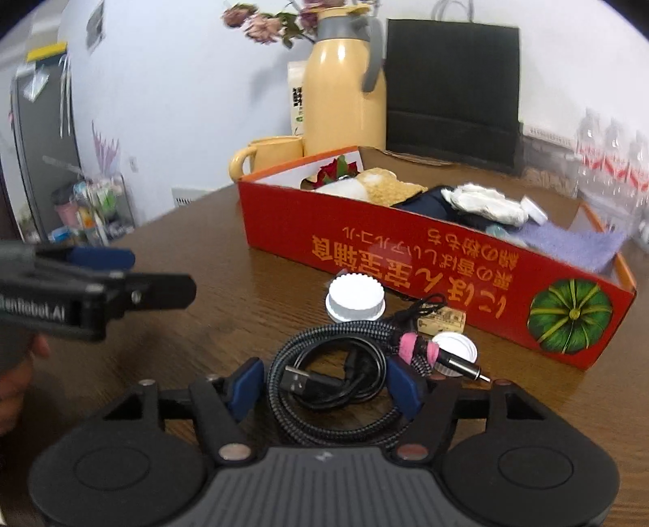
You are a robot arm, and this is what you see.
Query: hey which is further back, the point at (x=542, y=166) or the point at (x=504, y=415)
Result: Probably the point at (x=542, y=166).
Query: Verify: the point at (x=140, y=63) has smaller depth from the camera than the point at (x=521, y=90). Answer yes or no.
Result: no
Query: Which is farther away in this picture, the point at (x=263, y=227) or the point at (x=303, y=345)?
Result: The point at (x=263, y=227), I'd say.
